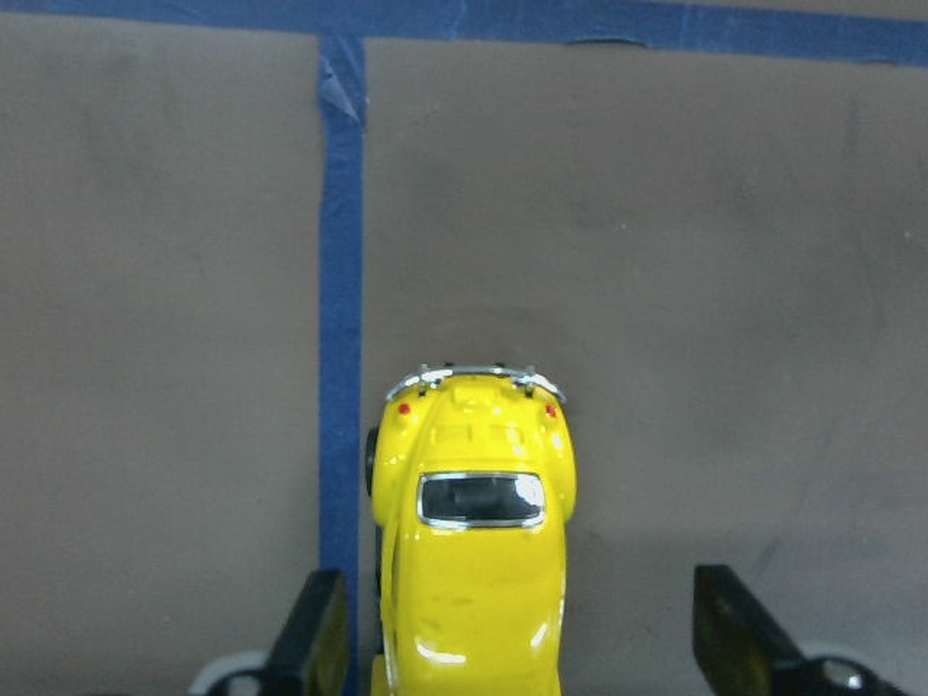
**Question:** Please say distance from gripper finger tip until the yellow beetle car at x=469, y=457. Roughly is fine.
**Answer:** My estimate: 4 cm.

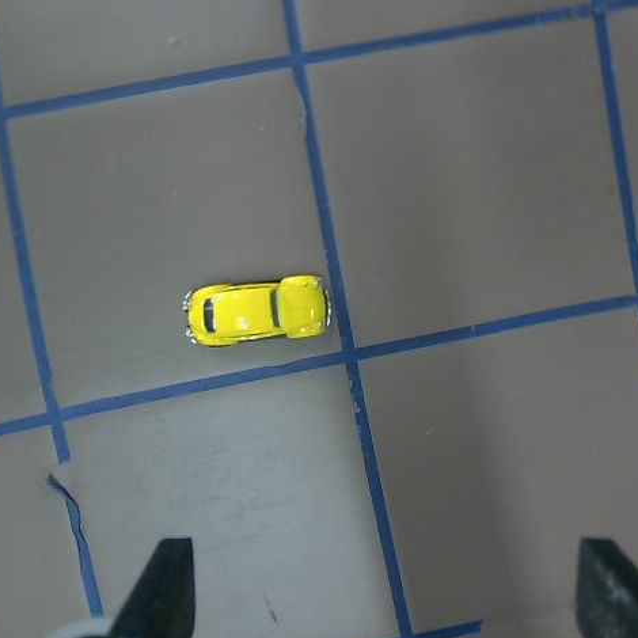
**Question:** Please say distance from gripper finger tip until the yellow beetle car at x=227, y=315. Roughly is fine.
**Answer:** My estimate: 31 cm.

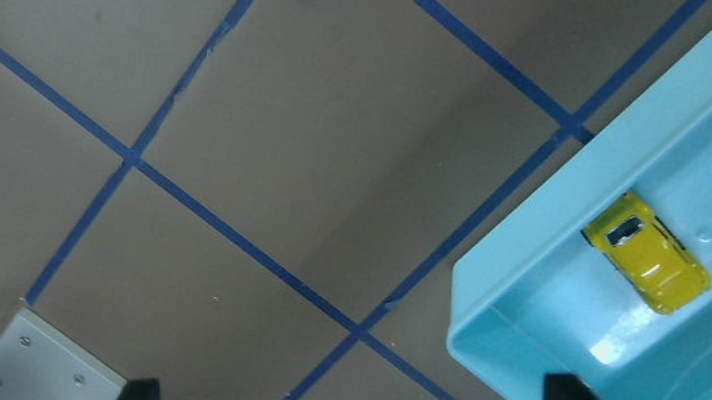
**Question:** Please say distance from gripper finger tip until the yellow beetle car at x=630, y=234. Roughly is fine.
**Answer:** My estimate: 35 cm.

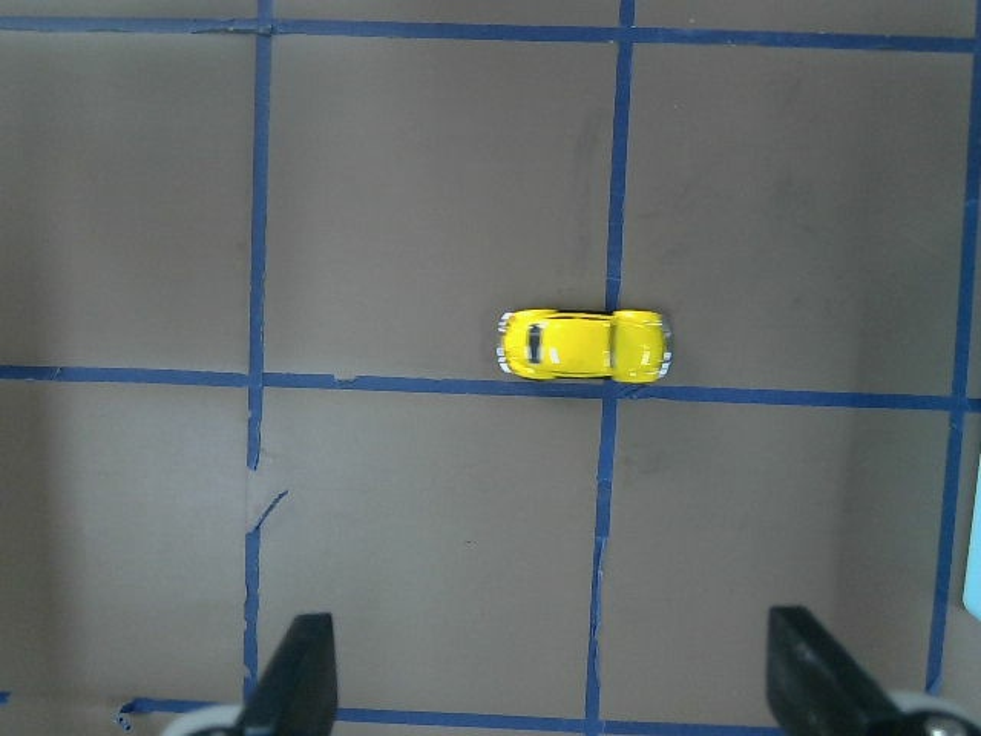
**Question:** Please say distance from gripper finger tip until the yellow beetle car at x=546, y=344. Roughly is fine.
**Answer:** My estimate: 31 cm.

